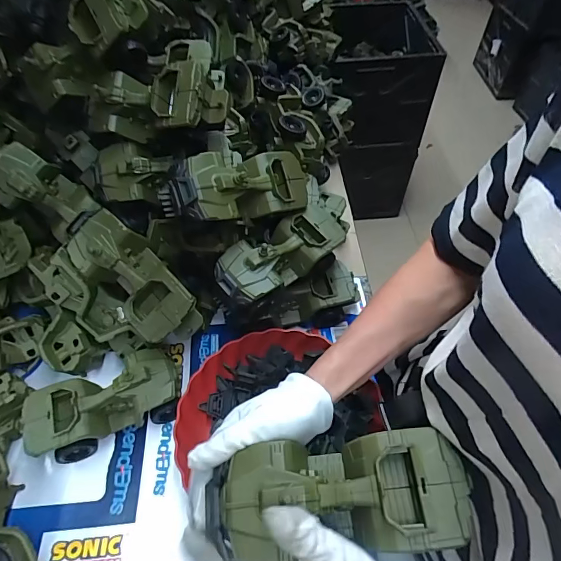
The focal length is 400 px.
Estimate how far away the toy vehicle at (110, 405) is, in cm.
49.2
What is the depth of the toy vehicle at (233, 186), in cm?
50.5
